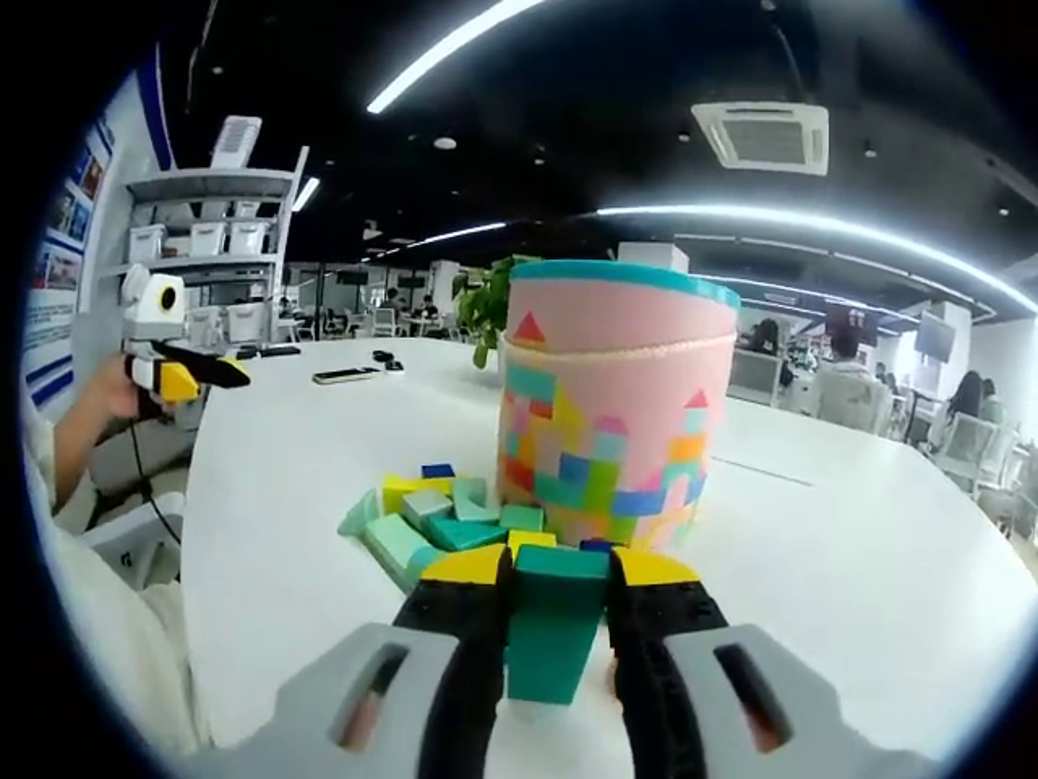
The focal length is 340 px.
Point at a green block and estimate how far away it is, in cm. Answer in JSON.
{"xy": [459, 536], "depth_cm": 19.2}
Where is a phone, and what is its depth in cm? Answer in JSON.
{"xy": [354, 374], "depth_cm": 70.6}
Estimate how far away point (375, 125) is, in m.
2.147
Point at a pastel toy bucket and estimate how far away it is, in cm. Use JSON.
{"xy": [618, 348], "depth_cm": 20.1}
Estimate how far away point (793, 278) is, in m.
4.540
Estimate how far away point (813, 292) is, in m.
4.379
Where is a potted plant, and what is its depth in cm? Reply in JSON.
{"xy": [480, 304], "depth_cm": 68.2}
